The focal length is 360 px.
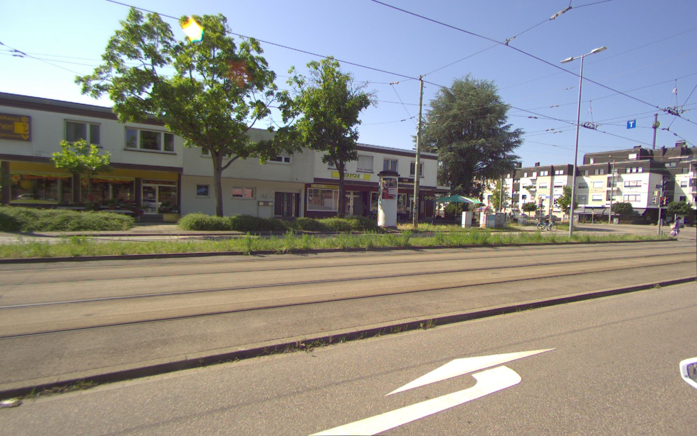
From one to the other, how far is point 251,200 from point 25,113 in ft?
47.9

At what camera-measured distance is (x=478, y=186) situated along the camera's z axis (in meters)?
50.1

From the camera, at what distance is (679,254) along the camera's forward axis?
14.8 metres

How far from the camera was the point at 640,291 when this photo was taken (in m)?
7.73

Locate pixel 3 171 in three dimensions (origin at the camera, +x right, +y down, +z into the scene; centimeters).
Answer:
(-2154, -292, 2215)

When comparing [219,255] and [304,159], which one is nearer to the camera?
[219,255]

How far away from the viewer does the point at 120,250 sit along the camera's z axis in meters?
9.05

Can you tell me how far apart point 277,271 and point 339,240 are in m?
4.58

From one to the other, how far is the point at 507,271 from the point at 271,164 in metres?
22.6

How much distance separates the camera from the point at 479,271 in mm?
9062

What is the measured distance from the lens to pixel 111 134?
23.1 m

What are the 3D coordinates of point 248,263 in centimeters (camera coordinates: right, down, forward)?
(-254, 103, 886)

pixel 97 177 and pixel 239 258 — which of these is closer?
pixel 239 258

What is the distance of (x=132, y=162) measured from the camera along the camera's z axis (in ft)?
78.2

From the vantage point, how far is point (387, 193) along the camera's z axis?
25835 mm

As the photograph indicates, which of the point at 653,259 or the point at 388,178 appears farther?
the point at 388,178

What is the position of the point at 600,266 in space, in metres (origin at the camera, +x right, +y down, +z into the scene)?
(7.57, 1.33, 10.84)

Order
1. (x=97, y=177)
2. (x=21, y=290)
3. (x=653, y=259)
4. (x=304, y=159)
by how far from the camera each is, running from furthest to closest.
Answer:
(x=304, y=159) → (x=97, y=177) → (x=653, y=259) → (x=21, y=290)

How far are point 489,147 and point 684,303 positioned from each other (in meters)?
39.0

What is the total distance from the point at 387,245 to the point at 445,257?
248 cm

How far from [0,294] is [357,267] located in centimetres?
653

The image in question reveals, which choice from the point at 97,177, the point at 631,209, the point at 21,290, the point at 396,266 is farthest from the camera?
the point at 631,209

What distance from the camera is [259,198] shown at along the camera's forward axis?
30.0m
